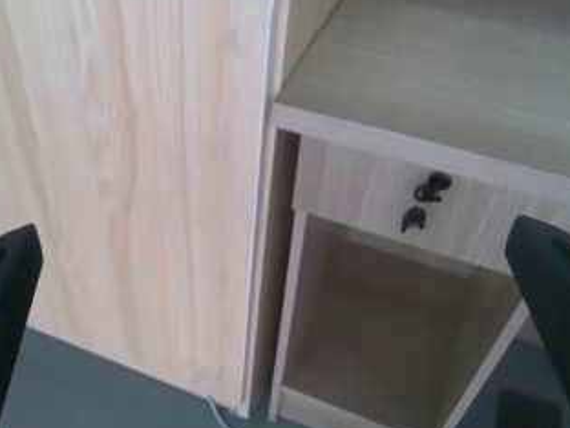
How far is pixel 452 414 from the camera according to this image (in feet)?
2.633

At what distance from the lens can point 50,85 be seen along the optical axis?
603 mm

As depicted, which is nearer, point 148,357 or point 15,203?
point 15,203

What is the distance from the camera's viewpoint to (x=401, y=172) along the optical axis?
567 millimetres

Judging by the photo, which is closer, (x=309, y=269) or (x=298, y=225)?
(x=298, y=225)

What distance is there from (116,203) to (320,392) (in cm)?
44.1

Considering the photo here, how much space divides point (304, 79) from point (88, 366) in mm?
664

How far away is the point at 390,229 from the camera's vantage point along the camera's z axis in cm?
61.4

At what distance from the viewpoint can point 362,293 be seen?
104.2 cm

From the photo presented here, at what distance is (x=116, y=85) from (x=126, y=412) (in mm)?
584

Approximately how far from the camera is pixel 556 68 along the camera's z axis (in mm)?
628

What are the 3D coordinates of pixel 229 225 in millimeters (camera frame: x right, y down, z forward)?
(-62, 14, 660)

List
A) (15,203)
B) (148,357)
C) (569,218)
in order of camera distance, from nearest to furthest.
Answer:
(569,218) → (15,203) → (148,357)

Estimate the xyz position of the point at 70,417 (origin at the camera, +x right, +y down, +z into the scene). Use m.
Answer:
(-0.350, 0.334, 0.921)

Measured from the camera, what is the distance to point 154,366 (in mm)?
903

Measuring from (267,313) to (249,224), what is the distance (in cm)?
19.0

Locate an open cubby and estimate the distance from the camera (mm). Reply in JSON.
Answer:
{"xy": [399, 331], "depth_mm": 995}

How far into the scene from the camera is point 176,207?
0.664 m
